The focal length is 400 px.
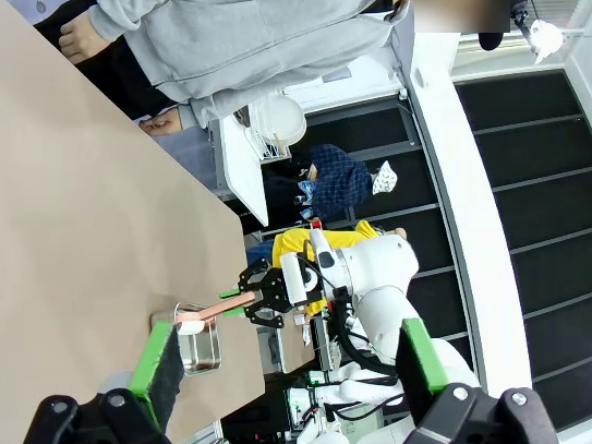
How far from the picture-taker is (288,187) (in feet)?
10.839

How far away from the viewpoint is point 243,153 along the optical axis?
5.550 feet

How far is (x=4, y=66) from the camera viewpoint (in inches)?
14.34

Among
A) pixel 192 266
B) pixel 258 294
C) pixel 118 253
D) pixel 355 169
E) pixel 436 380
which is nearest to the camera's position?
pixel 436 380

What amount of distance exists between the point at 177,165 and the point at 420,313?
4.409m

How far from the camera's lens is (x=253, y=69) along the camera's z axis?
0.763m

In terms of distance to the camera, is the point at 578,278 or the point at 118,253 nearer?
the point at 118,253

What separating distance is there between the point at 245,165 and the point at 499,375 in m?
3.993

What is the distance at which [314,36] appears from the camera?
731 mm

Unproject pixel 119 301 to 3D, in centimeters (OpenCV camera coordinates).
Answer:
(-26.4, 12.0, 54.8)

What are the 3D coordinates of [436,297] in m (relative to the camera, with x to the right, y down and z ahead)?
(1.762, 0.940, 4.698)

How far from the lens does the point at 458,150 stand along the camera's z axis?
15.613 feet

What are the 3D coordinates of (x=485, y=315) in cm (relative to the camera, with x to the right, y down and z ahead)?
(221.7, 109.3, 418.6)

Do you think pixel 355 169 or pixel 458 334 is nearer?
pixel 355 169

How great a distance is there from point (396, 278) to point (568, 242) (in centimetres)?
472.4

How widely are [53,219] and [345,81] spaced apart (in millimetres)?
5778

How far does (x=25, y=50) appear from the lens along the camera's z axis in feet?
1.321

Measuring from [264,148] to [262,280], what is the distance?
1559mm

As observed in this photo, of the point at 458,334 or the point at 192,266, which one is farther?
the point at 458,334

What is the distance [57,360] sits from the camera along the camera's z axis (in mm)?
384

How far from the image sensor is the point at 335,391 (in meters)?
2.056

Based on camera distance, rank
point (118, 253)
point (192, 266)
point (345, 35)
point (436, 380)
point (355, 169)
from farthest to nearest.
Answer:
point (355, 169) → point (192, 266) → point (345, 35) → point (118, 253) → point (436, 380)

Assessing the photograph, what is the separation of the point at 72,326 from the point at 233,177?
1092 mm
